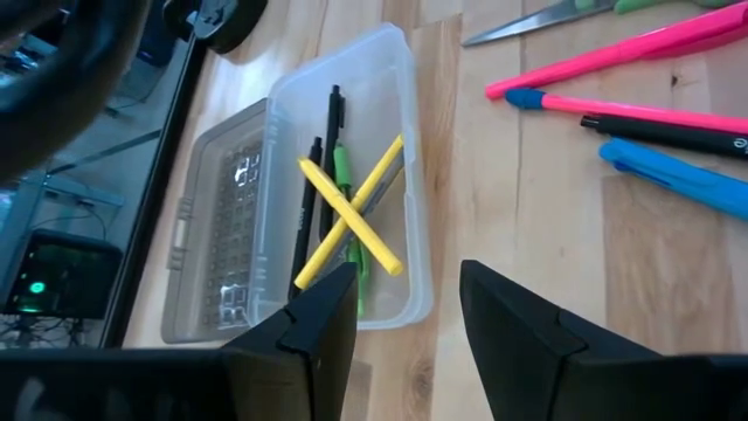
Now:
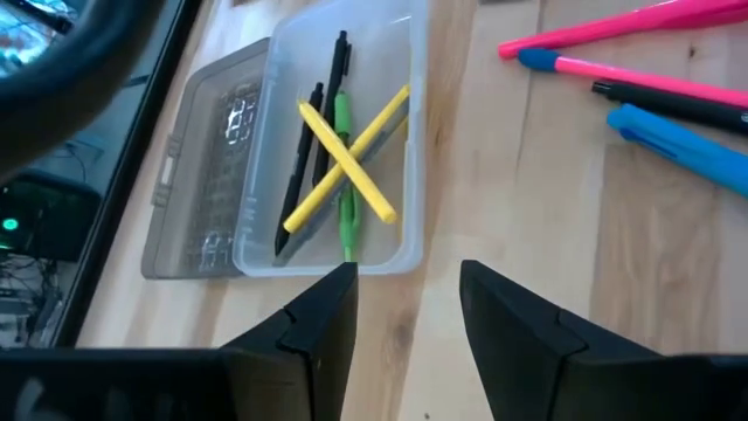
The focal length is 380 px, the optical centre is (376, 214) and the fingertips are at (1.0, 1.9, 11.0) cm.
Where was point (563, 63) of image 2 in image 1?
[550, 101]
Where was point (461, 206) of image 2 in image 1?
[465, 250]
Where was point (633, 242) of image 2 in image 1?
[642, 274]
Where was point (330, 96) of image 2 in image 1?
[328, 149]
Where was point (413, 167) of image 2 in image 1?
[414, 217]
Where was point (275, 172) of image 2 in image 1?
[282, 229]
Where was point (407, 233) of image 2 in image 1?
[414, 282]
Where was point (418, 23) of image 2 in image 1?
[405, 73]
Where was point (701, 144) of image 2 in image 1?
[693, 172]
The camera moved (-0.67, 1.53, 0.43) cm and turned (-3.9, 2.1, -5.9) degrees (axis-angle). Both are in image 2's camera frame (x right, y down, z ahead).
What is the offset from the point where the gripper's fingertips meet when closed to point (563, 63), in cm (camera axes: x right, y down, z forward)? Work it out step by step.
Match in image 1: (550, 101)
Lens distortion: small
Without the rotation = (550, 101) rotated by (3.9, -2.1, 5.9) degrees = (549, 92)
Shift in y = 92 - 63 = 29 px
Pixels from centre = 92 - 214 = -122 px
Depth = (focal length · move down - pixels from centre · move ahead) / shift = (380 · 1.53 - (-122) · 0.43) / 29 = (581.4 - (-52.46)) / 29 = 633.86 / 29 = 21.9 cm
Right of the camera ≈ 10.9 cm
Down from the camera ≈ -8.8 cm
Offset = (right, down, depth) - fingertips = (10.9, -8.8, 21.9) - (1.0, 1.9, 11.0) = (9.9, -10.7, 10.9) cm
Between the fingers? no
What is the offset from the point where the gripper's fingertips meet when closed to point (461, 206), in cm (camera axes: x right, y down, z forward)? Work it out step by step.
Match in image 1: (465, 250)
Lens distortion: small
Without the rotation = (465, 250) rotated by (3.9, -2.1, 5.9) degrees = (447, 232)
Shift in y = 232 - 206 = 26 px
Pixels from centre = 232 - 214 = 18 px
Depth = (focal length · move down - pixels from centre · move ahead) / shift = (380 · 1.53 - 18 · 0.43) / 26 = (581.4 - 7.74) / 26 = 573.66 / 26 = 22.1 cm
Right of the camera = (x - centre x) · depth / focal length = (461 - 376) · 22.1 / 380 = 4.9 cm
Down from the camera = (y - centre y) · depth / focal length = (206 - 214) · 22.1 / 380 = -0.5 cm
Offset = (right, down, depth) - fingertips = (4.9, -0.5, 22.1) - (1.0, 1.9, 11.0) = (3.9, -2.4, 11.1) cm
Between the fingers? no
